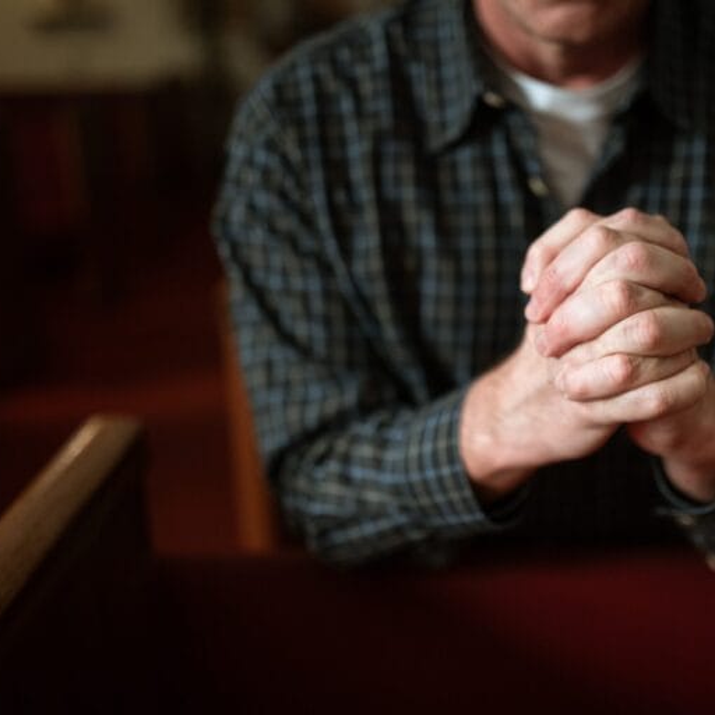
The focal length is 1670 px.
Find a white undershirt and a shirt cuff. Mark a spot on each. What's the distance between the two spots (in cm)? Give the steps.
White undershirt: at (567, 122), depth ≈ 129.1 cm
Shirt cuff: at (451, 478), depth ≈ 113.1 cm
Difference across the image ≈ 27.7 cm
Depth difference = 129.1 - 113.1 = 16.0 cm
Total distance = sqrt(difference across the image^2 + depth difference^2) = sqrt(27.7^2 + 16.0^2) = 32.0 cm
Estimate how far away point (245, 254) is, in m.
1.269
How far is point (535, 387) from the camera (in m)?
1.053
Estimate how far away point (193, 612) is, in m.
1.114
